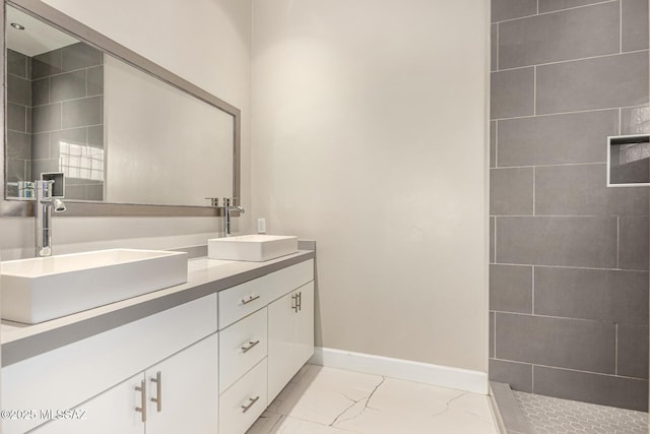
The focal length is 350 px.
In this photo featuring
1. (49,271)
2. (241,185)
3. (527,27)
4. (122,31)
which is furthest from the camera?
(241,185)

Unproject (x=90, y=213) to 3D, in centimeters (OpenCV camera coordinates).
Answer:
(-94, -1, 140)

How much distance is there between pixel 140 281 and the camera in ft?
3.45

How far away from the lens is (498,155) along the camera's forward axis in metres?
1.99

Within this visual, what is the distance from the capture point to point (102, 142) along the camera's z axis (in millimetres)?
1461

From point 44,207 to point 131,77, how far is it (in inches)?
28.6

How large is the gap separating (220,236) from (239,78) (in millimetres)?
1088

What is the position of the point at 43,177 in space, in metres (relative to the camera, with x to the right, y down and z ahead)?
(-1.00, -0.14, 1.24)

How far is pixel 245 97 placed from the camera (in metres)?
2.46

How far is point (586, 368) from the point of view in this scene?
1.85 metres

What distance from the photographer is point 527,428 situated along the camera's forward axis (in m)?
1.57

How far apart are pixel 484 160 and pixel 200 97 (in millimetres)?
1691

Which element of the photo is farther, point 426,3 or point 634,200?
point 426,3

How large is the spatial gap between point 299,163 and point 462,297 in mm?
1356

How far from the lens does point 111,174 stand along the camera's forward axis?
1.50 m

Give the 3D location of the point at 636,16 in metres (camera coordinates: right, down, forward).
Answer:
(1.57, -1.01, 1.75)

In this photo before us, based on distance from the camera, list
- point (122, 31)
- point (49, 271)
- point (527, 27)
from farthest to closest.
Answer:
point (527, 27) → point (122, 31) → point (49, 271)

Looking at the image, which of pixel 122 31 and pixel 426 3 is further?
pixel 426 3

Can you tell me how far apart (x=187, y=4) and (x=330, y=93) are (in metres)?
0.95

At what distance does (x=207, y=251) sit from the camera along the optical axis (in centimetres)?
197

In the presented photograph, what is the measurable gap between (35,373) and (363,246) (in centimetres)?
176

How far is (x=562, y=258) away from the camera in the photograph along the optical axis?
189 cm

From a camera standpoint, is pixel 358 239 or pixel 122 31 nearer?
pixel 122 31
